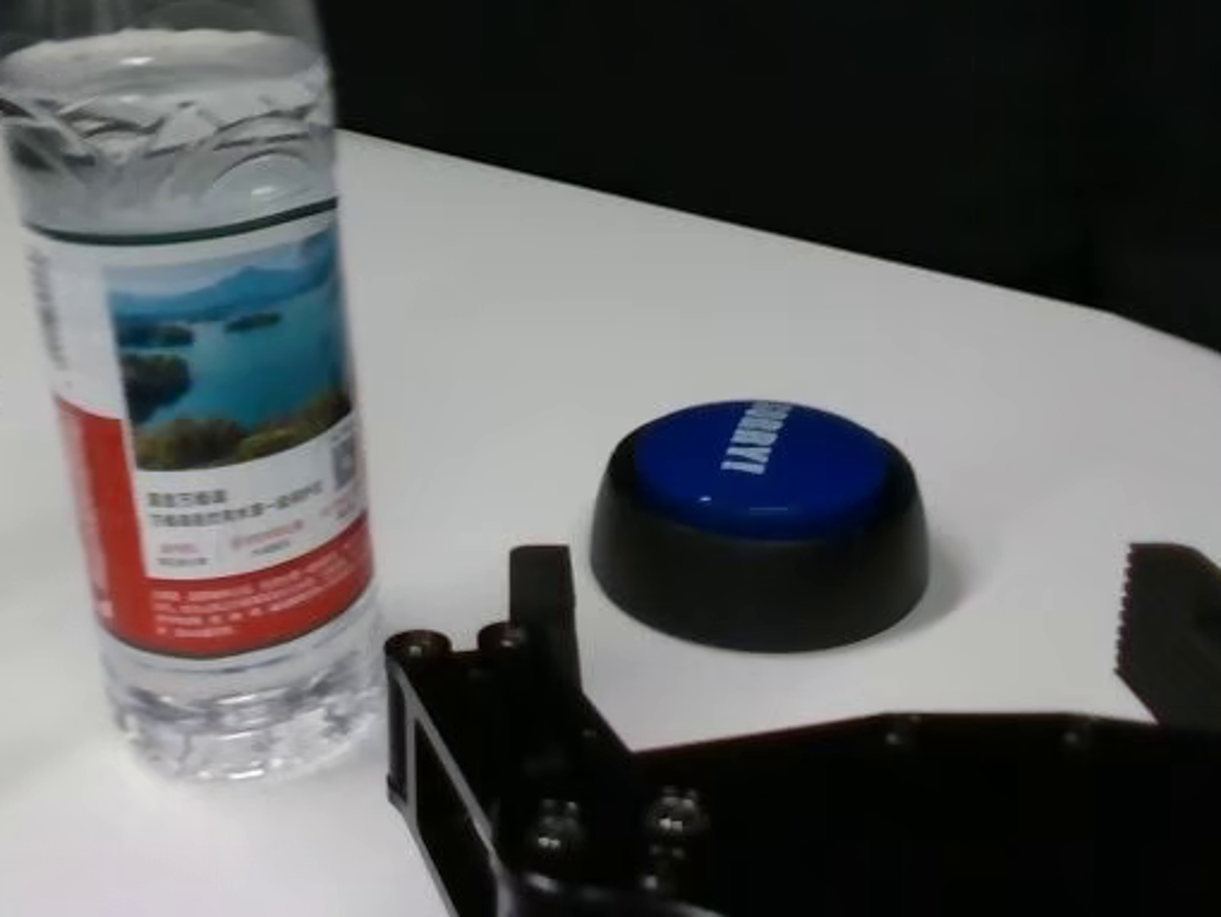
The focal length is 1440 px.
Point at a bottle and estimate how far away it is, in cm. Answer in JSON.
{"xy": [159, 68], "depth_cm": 25.2}
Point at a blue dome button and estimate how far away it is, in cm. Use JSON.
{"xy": [733, 468], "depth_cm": 36.1}
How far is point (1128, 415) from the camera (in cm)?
46.8
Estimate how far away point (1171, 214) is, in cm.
51.6
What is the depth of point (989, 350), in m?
0.52
